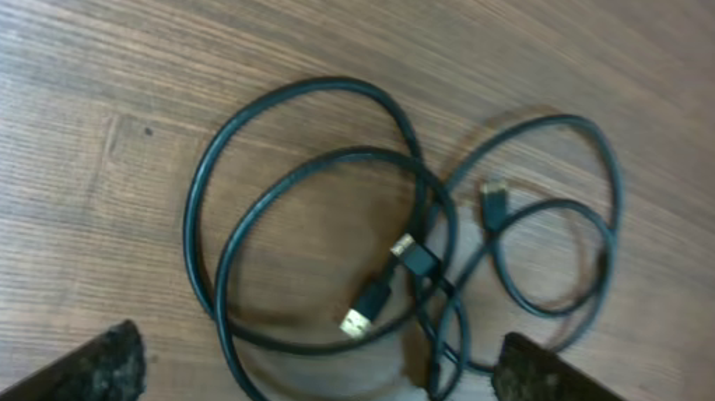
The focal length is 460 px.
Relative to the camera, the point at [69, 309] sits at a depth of 18.1 cm.
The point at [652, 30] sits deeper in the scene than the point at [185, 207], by 10.8 cm.
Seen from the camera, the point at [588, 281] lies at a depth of 32.2 cm.
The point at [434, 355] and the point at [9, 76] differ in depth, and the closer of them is the point at [9, 76].
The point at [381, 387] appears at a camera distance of 26.2 cm.
